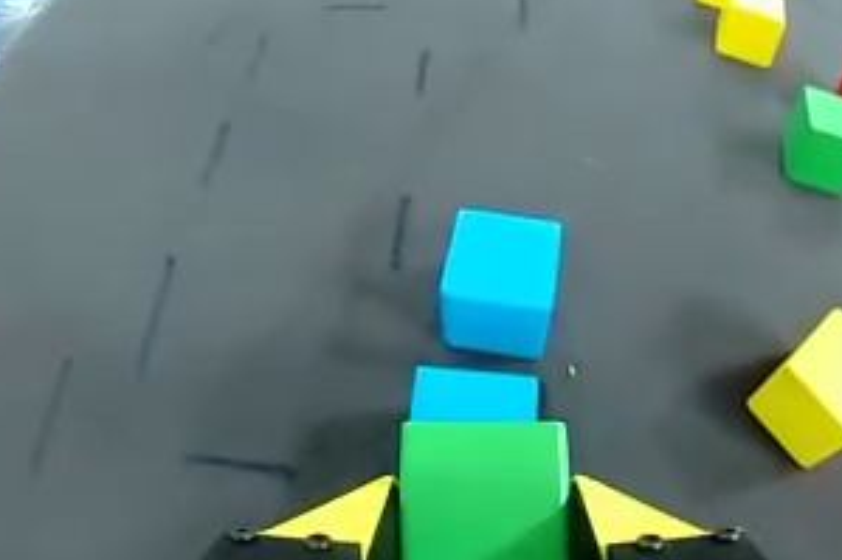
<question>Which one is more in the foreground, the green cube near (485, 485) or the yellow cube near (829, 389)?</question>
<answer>the green cube</answer>
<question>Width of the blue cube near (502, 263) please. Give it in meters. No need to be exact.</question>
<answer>about 0.03 m</answer>
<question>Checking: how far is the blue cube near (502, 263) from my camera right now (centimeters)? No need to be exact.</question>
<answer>about 16 cm</answer>
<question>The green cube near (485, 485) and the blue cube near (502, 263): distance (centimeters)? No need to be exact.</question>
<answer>about 8 cm</answer>
